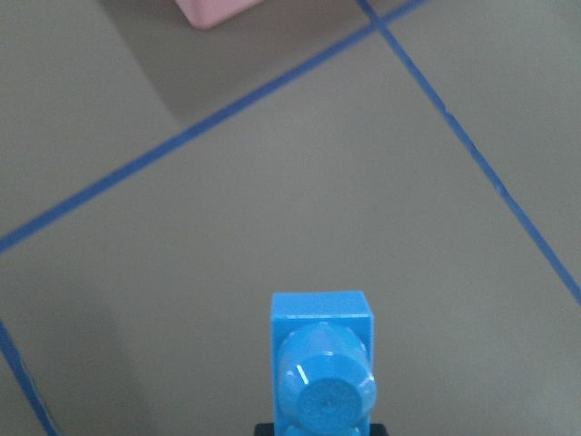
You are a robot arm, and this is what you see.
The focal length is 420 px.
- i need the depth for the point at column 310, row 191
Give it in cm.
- Around 36.7 centimetres
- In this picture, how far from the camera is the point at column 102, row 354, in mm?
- Around 315 millimetres
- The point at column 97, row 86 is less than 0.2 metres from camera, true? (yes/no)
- No
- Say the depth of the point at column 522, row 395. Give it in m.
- Around 0.342 metres
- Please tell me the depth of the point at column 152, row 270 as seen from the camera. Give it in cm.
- Around 33.5 centimetres
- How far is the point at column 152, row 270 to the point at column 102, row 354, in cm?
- Around 7.1 centimetres
